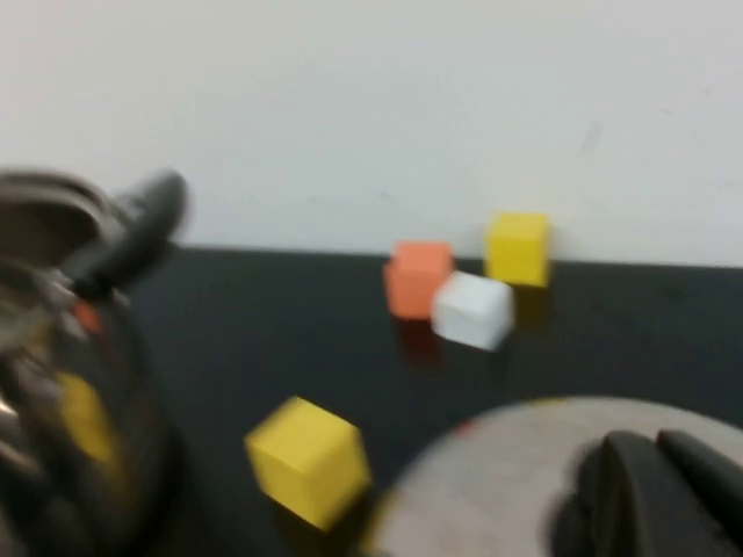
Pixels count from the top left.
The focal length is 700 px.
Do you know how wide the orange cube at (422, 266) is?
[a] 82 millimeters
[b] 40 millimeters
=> [b]
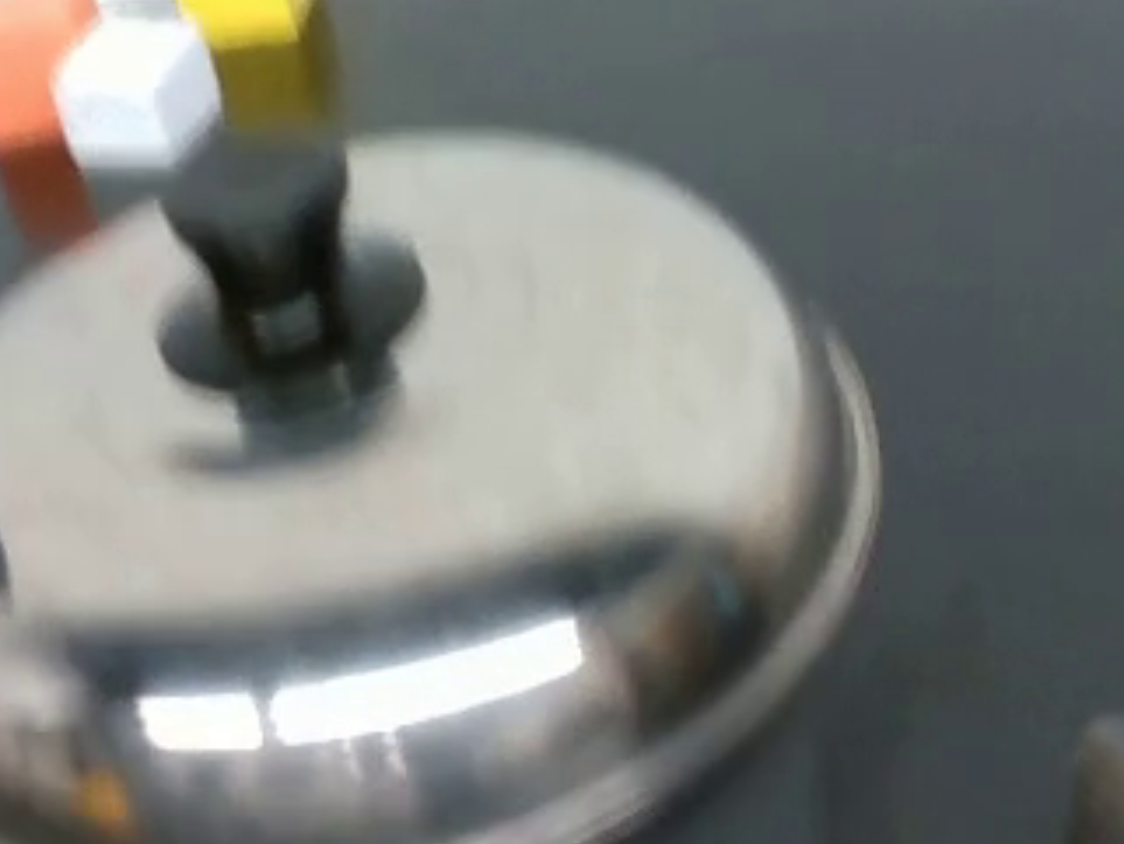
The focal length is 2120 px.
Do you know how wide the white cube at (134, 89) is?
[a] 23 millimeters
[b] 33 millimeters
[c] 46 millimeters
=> [c]
